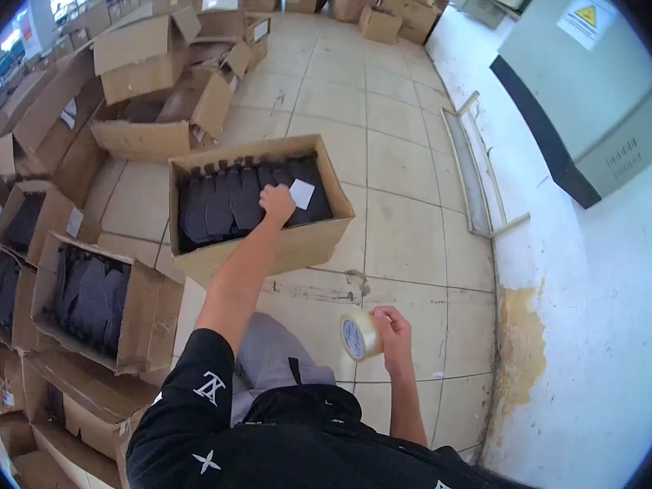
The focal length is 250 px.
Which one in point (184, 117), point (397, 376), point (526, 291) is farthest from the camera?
point (526, 291)

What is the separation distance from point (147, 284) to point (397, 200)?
3.381 feet

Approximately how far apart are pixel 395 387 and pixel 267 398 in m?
0.275

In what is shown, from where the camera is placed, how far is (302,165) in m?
0.725

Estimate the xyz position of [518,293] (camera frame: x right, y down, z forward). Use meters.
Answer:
(0.898, 0.216, 0.893)

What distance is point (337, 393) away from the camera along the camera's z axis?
0.491m

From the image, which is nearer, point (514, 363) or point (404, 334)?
point (404, 334)

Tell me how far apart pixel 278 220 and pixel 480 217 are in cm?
110.8

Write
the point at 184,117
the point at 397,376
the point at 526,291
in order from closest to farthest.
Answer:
the point at 397,376, the point at 184,117, the point at 526,291

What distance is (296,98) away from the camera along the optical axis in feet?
3.991

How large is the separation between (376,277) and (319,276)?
8.71 inches

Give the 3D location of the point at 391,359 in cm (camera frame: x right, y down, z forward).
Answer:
(11.9, 20.6, 40.8)

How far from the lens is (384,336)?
0.421 meters

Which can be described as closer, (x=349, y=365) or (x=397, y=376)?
(x=397, y=376)

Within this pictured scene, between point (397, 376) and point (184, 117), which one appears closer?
point (397, 376)

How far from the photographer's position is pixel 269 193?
1.988ft

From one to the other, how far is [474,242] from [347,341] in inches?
38.43

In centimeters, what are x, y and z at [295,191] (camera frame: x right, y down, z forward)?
(-8.5, -14.9, 69.0)

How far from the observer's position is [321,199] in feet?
2.316

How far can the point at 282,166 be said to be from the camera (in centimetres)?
70.1

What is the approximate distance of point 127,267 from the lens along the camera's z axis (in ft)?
1.456

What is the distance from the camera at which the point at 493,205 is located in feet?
3.749

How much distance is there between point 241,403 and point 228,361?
12.76 inches
